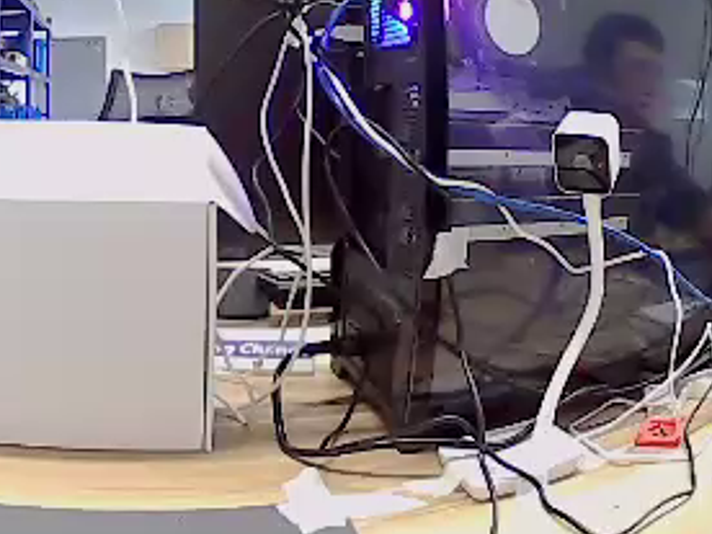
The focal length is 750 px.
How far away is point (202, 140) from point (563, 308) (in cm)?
32.7

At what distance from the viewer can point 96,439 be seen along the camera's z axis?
1.677 ft

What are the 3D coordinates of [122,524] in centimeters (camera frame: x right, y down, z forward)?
(-13.5, 16.8, 41.1)

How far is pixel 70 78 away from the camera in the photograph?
4.506 m

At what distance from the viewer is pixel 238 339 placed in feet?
2.654

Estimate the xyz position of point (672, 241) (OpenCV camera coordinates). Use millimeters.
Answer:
(315, -9, 600)

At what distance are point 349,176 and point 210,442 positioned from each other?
249 mm

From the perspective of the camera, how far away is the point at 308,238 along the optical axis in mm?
629

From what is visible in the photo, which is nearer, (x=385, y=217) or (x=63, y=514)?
(x=63, y=514)

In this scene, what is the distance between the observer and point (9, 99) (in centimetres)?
407.3

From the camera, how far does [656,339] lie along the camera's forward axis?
2.044 ft

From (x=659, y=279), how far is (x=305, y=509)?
38.2 cm

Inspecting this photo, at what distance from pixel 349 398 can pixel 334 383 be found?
0.043 m

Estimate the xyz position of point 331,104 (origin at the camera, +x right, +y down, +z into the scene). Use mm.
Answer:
(-20, -134, 598)

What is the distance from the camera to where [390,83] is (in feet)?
1.758

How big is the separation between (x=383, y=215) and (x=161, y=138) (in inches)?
7.11

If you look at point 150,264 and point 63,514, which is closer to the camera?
point 63,514

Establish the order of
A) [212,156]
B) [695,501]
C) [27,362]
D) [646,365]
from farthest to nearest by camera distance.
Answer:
[646,365]
[212,156]
[27,362]
[695,501]

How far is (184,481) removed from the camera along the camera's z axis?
482mm

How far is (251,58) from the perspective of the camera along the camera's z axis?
2.080 ft

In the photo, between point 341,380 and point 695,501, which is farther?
point 341,380

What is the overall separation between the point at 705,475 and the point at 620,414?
0.538 ft

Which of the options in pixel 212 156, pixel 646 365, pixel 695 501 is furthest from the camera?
pixel 646 365
